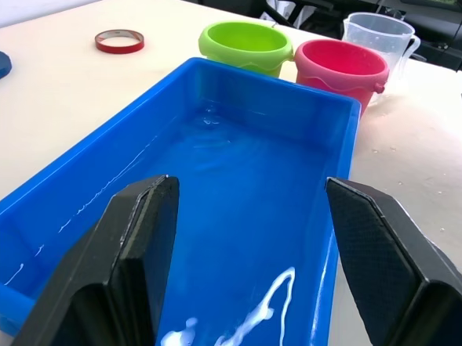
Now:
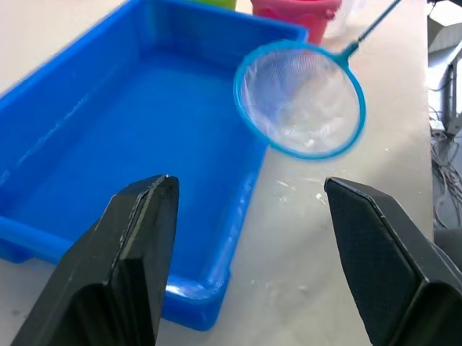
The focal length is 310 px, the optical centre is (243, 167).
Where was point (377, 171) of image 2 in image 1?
hidden
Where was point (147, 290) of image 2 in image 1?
on the gripper
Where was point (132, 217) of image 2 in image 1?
on the gripper
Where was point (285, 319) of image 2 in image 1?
out of view
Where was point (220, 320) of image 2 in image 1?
out of view
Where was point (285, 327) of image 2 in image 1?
out of view
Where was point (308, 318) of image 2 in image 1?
out of view
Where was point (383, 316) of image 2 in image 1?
on the gripper
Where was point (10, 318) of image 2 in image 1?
out of view
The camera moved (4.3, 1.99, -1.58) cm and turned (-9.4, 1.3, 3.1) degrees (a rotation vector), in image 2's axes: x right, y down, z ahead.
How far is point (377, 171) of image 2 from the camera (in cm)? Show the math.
Match in image 1: hidden, so can't triangulate
Depth ≈ 31.4 cm
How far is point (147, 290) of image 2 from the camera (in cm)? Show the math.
Match in image 1: it moves with the camera, so can't triangulate
Depth ≈ 6.1 cm
